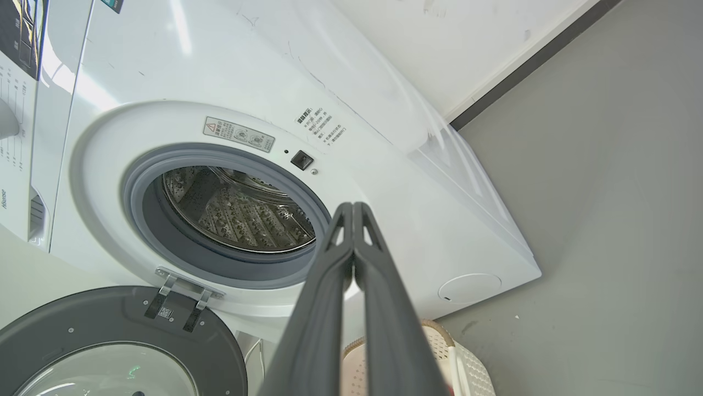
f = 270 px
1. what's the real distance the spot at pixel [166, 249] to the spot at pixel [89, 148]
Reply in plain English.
Approximately 21.6 centimeters.
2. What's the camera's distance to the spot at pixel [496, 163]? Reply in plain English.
Depth: 74.5 centimeters.
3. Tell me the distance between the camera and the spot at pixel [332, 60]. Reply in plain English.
Roughly 34.5 centimeters from the viewpoint.
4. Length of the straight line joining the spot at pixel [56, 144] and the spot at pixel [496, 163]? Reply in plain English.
It comes to 88.2 centimeters.
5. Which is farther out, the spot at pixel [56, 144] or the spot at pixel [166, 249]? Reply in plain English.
The spot at pixel [166, 249] is farther.
